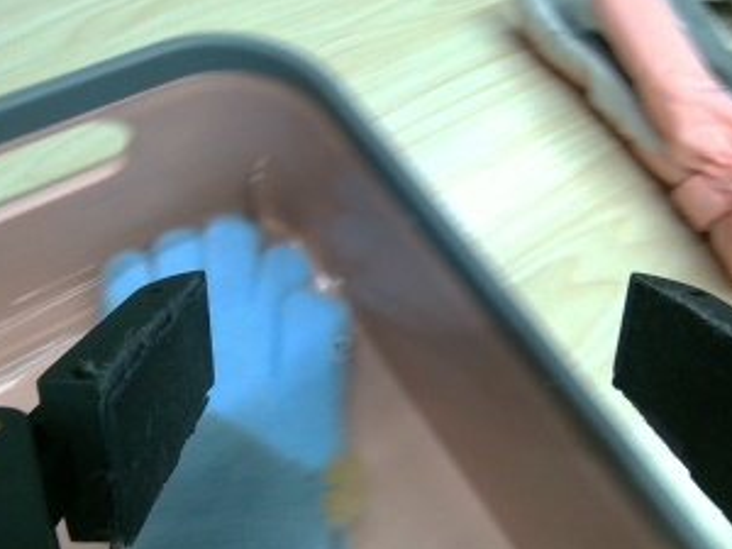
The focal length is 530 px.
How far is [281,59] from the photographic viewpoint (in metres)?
0.150

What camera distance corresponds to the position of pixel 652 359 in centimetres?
8.6

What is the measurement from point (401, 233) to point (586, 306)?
0.402 feet

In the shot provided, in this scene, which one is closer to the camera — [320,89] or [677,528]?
[677,528]

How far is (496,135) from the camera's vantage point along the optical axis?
26.8cm

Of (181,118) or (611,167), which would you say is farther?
(611,167)

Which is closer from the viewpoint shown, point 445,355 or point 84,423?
point 84,423

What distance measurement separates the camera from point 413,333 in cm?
17.5

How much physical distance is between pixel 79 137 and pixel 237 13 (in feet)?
0.358

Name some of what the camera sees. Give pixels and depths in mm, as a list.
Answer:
- blue glove (269, 342): 196 mm

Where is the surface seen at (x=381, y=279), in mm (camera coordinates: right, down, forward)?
(5, 2, 176)

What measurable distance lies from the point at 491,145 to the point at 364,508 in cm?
17.9

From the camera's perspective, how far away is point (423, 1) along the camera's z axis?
0.998 ft

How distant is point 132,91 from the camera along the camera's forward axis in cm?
14.6

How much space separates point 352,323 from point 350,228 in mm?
46

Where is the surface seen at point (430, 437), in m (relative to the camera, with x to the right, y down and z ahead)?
(0.024, 0.061, 0.197)

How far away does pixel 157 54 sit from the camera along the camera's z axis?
14.1 cm

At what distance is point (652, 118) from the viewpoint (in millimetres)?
243
